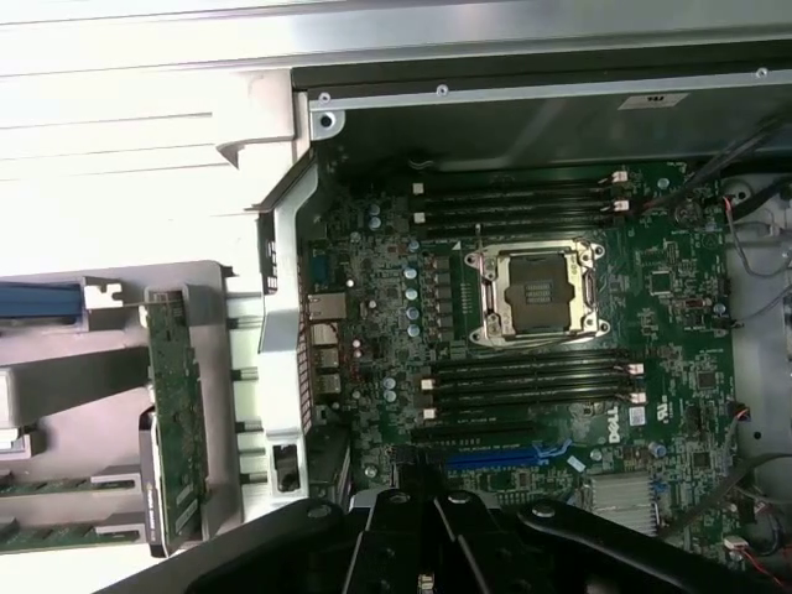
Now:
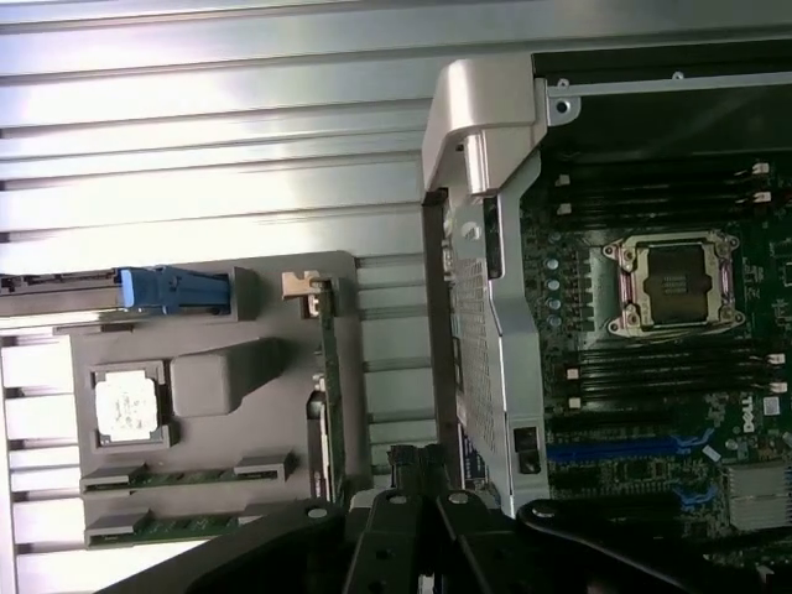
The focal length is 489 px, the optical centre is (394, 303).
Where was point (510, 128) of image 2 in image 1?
[272, 142]
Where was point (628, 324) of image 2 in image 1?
[489, 334]
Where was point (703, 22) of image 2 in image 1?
[571, 30]
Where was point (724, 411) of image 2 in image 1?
[589, 421]
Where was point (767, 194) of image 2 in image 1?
[625, 203]
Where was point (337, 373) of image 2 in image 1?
[190, 382]
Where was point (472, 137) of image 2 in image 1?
[240, 153]
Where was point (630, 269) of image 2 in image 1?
[491, 278]
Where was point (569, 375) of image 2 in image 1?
[424, 386]
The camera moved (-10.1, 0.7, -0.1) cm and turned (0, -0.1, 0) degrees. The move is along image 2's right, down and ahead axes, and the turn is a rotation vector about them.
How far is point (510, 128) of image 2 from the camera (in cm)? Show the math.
In image 1: (272, 142)
Lens distortion: small
With the camera's turn undone = (272, 142) rotated by (0, 0.1, 0) degrees = (273, 142)
Disparity in x = 273 − 510 = -237 px
Pixels from centre = 273 − 394 = -121 px
Depth = (focal length × move right − pixels from centre × move ahead) / disparity = (489 × (-10.1) − (-121) × (-0.1)) / (-237) = (-4938.9 − 12.1) / (-237) = -4951 / (-237) = 20.9 cm
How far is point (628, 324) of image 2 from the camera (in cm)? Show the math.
In image 1: (489, 334)
Lens distortion: small
With the camera's turn undone = (489, 334) rotated by (0, 0.1, 0) degrees = (490, 334)
Disparity in x = 490 − 628 = -138 px
Pixels from centre = 490 − 394 = 96 px
Depth = (focal length × move right − pixels from centre × move ahead) / disparity = (489 × (-10.1) − 96 × (-0.1)) / (-138) = (-4938.9 − (-9.6)) / (-138) = -4929.3 / (-138) = 35.7 cm
